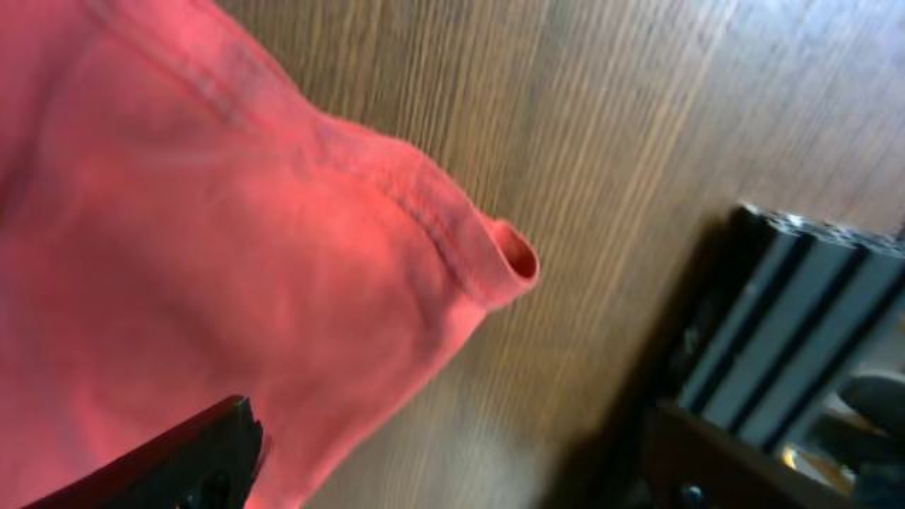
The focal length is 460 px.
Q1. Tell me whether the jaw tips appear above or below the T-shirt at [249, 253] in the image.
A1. In the image, the jaw tips are below the T-shirt at [249, 253].

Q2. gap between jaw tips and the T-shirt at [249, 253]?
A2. Estimated at 9.9 cm.

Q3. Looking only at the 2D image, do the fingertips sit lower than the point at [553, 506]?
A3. No.

